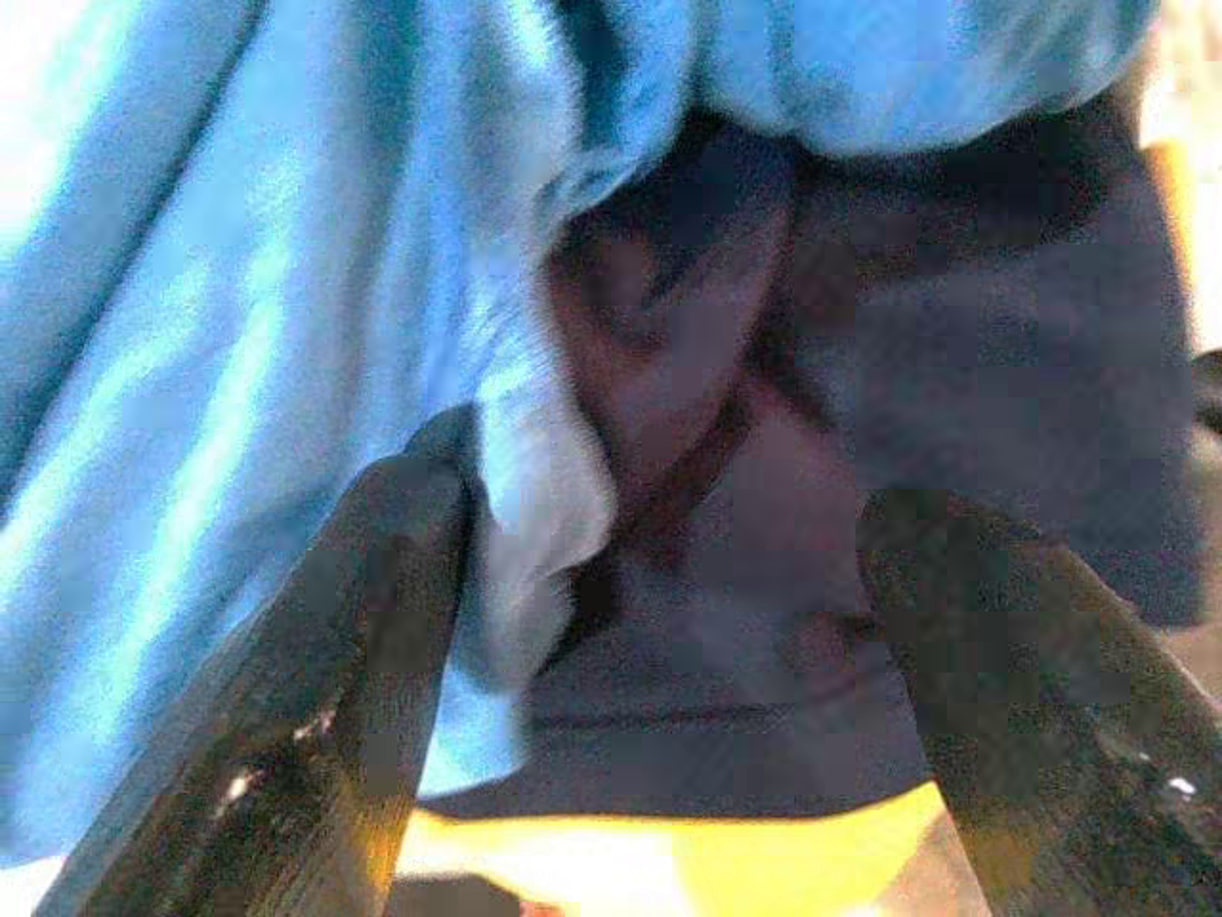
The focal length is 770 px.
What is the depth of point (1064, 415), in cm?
12.0
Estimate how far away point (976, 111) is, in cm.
11.2
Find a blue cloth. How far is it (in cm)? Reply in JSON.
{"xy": [281, 214], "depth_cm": 8.5}
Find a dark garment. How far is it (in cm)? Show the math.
Position in the image: (799, 333)
Edges: (793, 149), (821, 815)
Size in pixels = sqrt((821 - 793)**2 + (815 - 149)**2) = 667 px
Physical size ~ 10.7 cm
Depth = focal length * physical size / size in pixels = 770 * 10.7 / 667 = 12.4 cm
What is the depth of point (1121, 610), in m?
0.066
